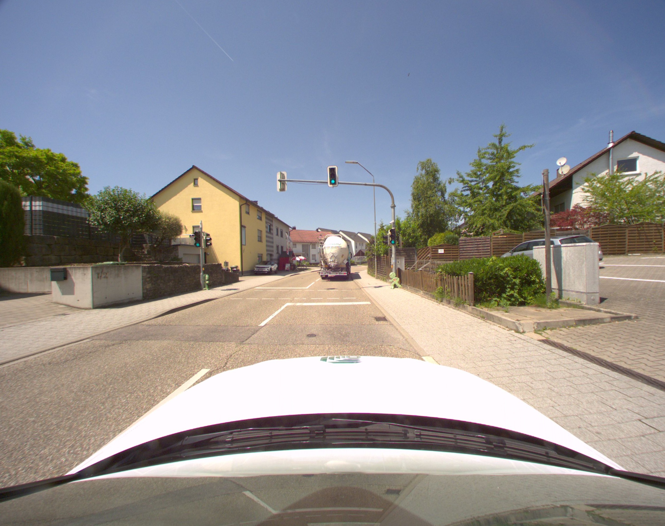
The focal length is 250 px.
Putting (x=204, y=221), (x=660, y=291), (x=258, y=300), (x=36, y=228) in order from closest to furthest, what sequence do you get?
1. (x=660, y=291)
2. (x=258, y=300)
3. (x=36, y=228)
4. (x=204, y=221)

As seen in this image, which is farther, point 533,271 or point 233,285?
point 233,285

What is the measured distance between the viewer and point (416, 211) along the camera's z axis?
23379 millimetres

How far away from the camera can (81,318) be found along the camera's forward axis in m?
6.50

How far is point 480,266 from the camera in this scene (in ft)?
22.1

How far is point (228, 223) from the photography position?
964 inches

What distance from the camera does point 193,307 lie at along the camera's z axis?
8813 millimetres

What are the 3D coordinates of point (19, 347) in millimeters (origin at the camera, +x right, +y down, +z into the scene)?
(-5707, 1522, 4470)

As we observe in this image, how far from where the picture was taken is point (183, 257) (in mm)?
19734

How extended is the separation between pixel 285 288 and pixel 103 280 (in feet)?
27.1

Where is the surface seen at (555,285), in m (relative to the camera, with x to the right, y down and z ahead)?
(5.57, 0.60, 6.36)

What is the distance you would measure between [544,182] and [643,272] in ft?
19.5

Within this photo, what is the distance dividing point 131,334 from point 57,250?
32.8ft

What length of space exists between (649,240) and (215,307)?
74.9 ft

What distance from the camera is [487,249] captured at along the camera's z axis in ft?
50.3

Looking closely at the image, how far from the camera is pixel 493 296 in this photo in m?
6.54

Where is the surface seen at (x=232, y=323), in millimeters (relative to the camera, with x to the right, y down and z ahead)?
(-2734, 1587, 6501)

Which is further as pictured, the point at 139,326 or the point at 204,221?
the point at 204,221

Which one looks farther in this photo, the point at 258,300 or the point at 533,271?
the point at 258,300

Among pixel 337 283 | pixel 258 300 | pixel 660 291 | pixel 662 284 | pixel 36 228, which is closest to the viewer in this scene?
pixel 660 291

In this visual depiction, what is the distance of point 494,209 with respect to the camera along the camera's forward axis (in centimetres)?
2465

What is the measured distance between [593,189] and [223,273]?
2489 centimetres

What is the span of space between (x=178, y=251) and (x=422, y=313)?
1906cm
